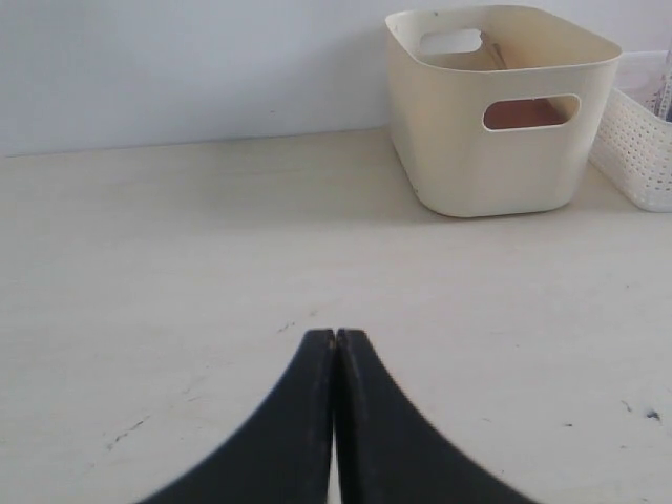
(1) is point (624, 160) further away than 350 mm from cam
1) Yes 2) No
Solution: 1
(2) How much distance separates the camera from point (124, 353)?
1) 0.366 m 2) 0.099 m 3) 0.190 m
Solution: 1
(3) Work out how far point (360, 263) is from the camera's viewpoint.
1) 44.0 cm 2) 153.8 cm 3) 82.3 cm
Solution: 1
